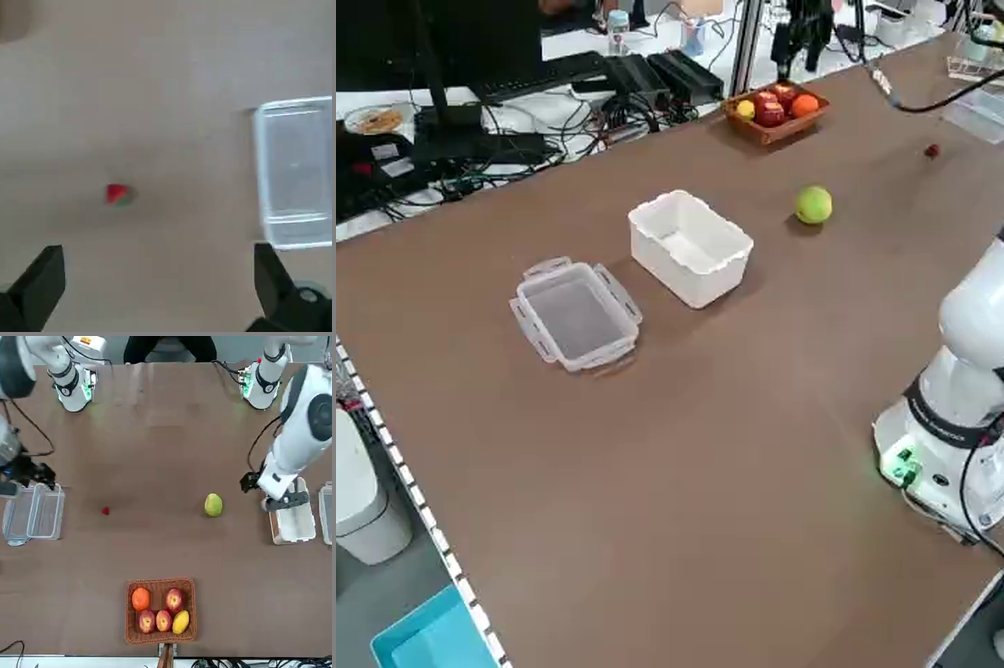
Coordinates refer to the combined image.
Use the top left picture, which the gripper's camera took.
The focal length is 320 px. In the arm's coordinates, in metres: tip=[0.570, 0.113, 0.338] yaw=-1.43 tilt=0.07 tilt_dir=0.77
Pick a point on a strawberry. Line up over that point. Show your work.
Strawberry: at (119, 195)
Where the gripper would land: (183, 156)
Offset right in the image ≈ -0.097 m
Offset up in the image ≈ -0.058 m
Image right, in the arm's axes = (cos(yaw), sin(yaw)) = (cos(-1.43), sin(-1.43)) = (0.140, -0.990)
Image up, in the arm's axes = (-sin(yaw), cos(yaw)) = (0.990, 0.140)
Move = offset right × image right + offset up × image up = -0.097 × (0.140, -0.990) + (-0.058) × (0.990, 0.140) = (-0.071, 0.088) m
New position = tip + move = (0.570, 0.113) + (-0.071, 0.088) = (0.499, 0.201) m
Distance to move = √((-0.071)² + 0.088²) = 0.113 m
Lined up before the move (within 0.02 m)? 0.113 ≥ 0.02, so no
